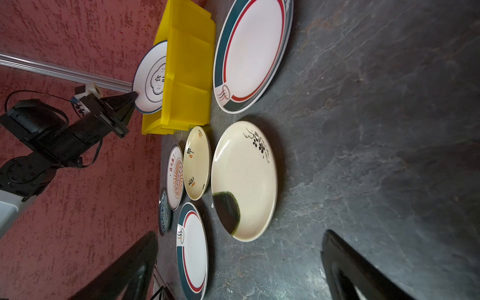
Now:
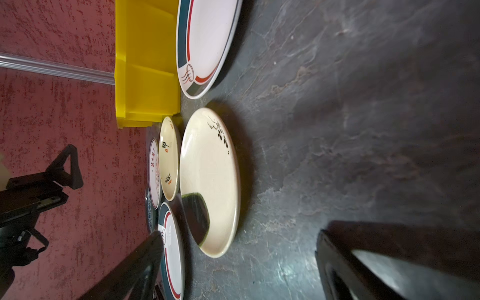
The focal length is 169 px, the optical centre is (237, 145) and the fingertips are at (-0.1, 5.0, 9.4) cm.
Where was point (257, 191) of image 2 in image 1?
[289, 186]
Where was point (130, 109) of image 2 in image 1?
[172, 118]
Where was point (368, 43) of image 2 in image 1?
[376, 89]
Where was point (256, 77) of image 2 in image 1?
[291, 101]
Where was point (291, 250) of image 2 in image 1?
[319, 227]
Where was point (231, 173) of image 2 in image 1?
[268, 173]
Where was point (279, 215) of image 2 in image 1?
[308, 202]
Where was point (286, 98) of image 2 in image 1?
[316, 118]
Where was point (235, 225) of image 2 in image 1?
[272, 213]
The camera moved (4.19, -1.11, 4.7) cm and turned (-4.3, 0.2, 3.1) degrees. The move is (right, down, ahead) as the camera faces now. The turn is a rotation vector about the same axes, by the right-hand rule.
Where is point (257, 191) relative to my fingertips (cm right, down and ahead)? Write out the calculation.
In image 1: (289, 186)
Lens distortion: small
With the camera's turn undone = (289, 186) rotated by (4.3, -0.2, -3.1) degrees = (289, 170)
Disparity in x = 289 − 257 = 32 px
Pixels from centre = 289 − 237 = 52 px
Depth = (focal length × move right − pixels from centre × move ahead) / disparity = (169 × 4.19 − 52 × 4.7) / 32 = (708.11 − 244.4) / 32 = 463.71 / 32 = 14.5 cm
Right of the camera ≈ 1.8 cm
Down from the camera ≈ 3.6 cm
From the fingertips = (right, down, depth) − fingertips = (1.8, 3.6, 14.5) − (-0.1, 5.0, 9.4) = (1.9, -1.4, 5.1) cm
Is that point where the fingertips would close? no
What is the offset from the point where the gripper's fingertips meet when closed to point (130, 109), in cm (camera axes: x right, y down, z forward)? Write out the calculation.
In image 1: (172, 118)
Lens distortion: small
With the camera's turn undone = (172, 118) rotated by (4.3, -0.2, -3.1) degrees = (169, 108)
Disparity in x = 169 − 130 = 39 px
Pixels from centre = 169 − 237 = -68 px
Depth = (focal length × move right − pixels from centre × move ahead) / disparity = (169 × 4.19 − (-68) × 4.7) / 39 = (708.11 − (-319.6)) / 39 = 1027.71 / 39 = 26.4 cm
Right of the camera ≈ -16.7 cm
Down from the camera ≈ -5.4 cm
From the fingertips = (right, down, depth) − fingertips = (-16.7, -5.4, 26.4) − (-0.1, 5.0, 9.4) = (-16.6, -10.4, 17.0) cm
Is that point where the fingertips would close? no
